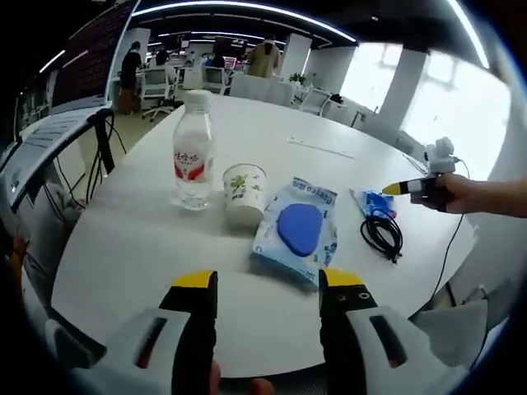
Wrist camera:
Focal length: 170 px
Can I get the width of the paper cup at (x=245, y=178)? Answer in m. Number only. 0.056
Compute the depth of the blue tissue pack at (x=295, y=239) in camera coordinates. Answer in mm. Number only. 249
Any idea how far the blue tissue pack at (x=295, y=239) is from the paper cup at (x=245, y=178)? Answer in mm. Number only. 113
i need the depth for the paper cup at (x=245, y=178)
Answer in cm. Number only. 24.7
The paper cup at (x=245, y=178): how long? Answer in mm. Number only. 93
